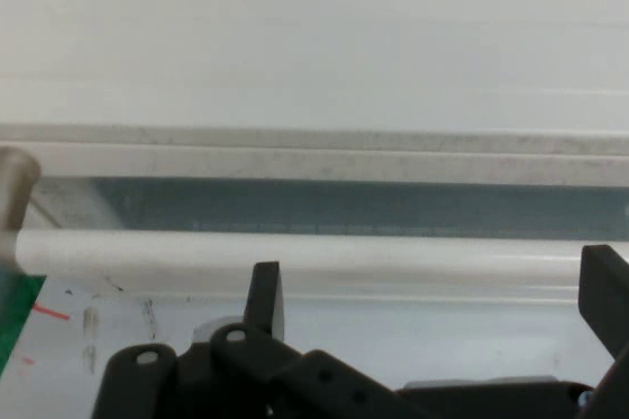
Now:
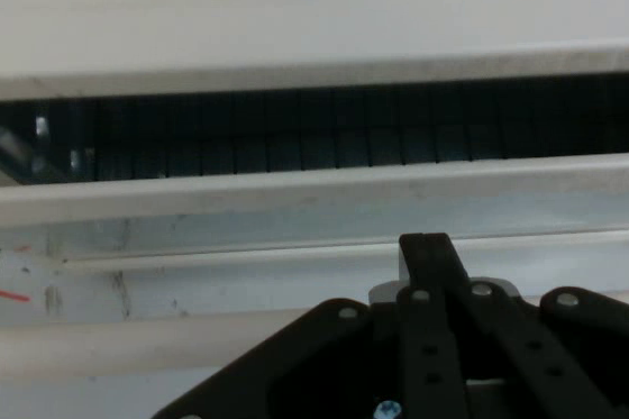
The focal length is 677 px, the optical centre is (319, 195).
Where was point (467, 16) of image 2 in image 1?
[450, 106]
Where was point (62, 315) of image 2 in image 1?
[97, 333]
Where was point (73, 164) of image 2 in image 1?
[126, 205]
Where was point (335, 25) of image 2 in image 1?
[356, 106]
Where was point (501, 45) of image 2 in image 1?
[473, 128]
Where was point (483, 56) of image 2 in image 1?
[460, 135]
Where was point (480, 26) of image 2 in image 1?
[458, 114]
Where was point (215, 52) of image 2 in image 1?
[270, 118]
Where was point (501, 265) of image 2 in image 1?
[484, 318]
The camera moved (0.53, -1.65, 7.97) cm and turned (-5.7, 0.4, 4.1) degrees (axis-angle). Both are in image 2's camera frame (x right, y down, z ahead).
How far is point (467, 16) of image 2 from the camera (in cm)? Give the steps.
In image 1: (450, 106)
Lens distortion: small
Without the rotation = (450, 106) rotated by (5.7, -0.4, -4.1) degrees = (438, 27)
Disparity in x = 438 − 467 = -29 px
Pixels from centre = 438 − 319 = 119 px
Depth = (focal length × move right − pixels from centre × move ahead) / disparity = (677 × 0.53 − 119 × 7.97) / (-29) = (358.81 − 948.43) / (-29) = -589.62 / (-29) = 20.3 cm
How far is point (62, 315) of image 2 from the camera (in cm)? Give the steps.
In image 1: (97, 333)
Lens distortion: small
Without the rotation = (97, 333) rotated by (5.7, -0.4, -4.1) degrees = (103, 280)
Disparity in x = 103 − 62 = 41 px
Pixels from centre = 103 − 319 = -216 px
Depth = (focal length × move right − pixels from centre × move ahead) / disparity = (677 × 0.53 − (-216) × 7.97) / 41 = (358.81 − (-1721.52)) / 41 = 2080.33 / 41 = 50.7 cm
